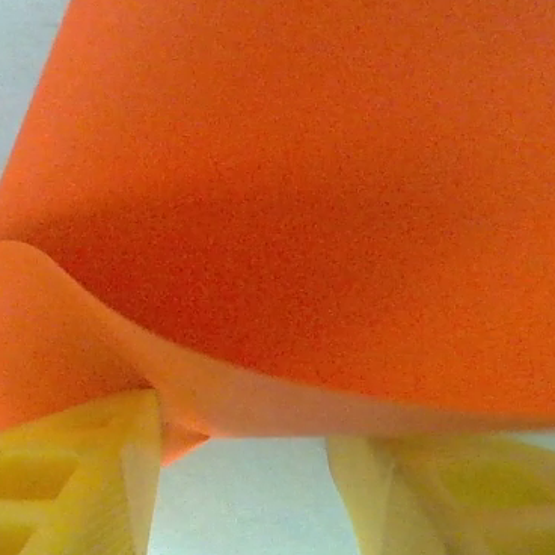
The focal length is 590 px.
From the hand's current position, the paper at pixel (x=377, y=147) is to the right.
